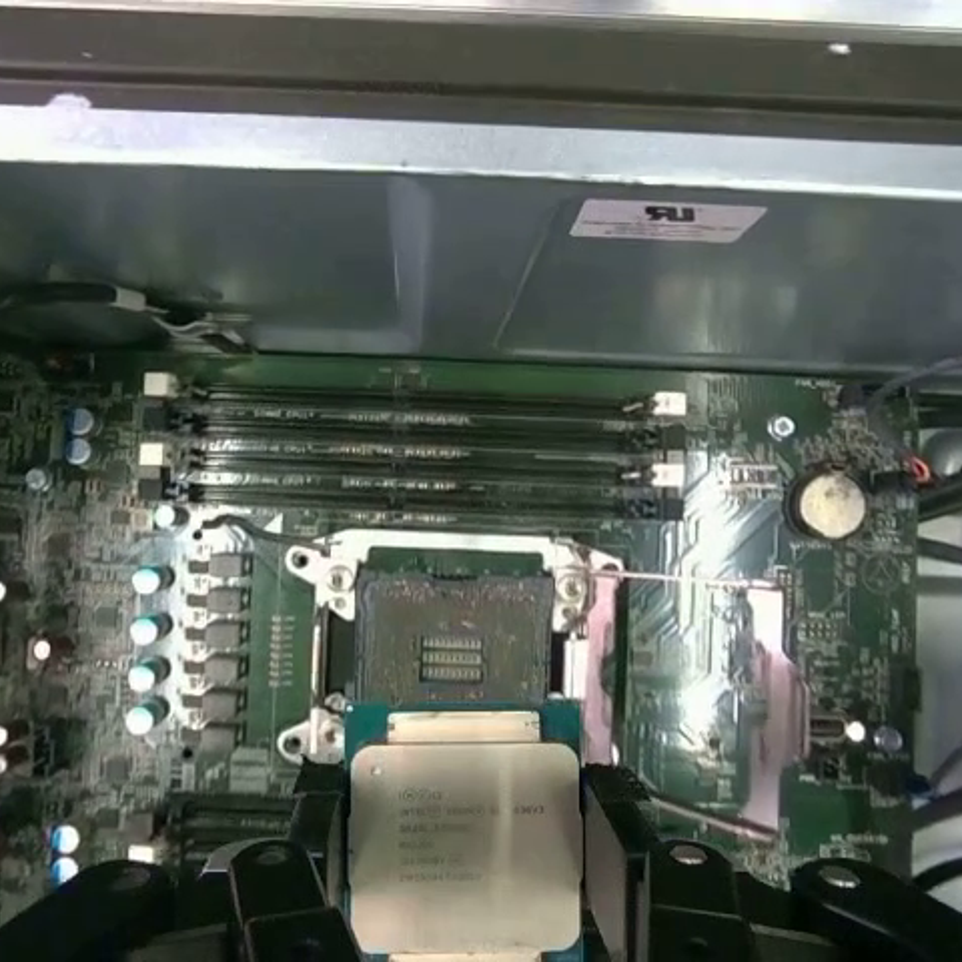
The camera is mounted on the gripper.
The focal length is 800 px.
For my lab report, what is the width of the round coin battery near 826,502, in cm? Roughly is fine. 2 centimeters wide.
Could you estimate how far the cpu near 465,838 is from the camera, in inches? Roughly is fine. 6 inches from the camera.
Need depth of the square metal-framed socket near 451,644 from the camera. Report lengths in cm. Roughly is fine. It's 24 centimeters away.
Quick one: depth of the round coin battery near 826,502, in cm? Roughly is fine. It's roughly 24 centimeters from the lens.
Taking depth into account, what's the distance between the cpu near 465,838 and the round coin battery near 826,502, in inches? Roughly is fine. Best guess: 6 inches.
